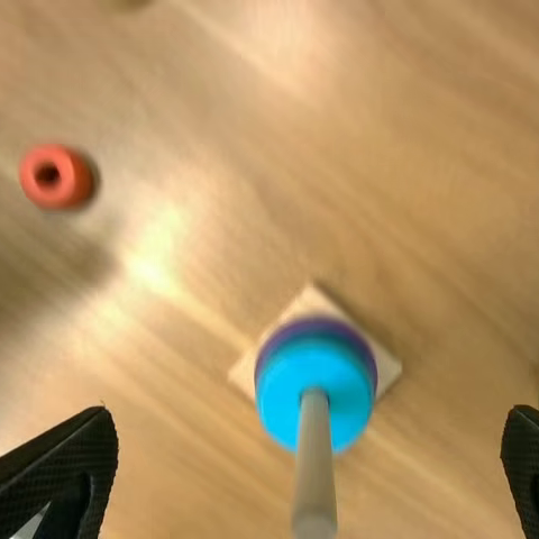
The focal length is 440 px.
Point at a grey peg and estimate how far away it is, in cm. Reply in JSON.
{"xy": [313, 473], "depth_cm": 14.7}
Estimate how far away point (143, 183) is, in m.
0.301
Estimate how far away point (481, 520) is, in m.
0.313
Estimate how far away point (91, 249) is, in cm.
30.4
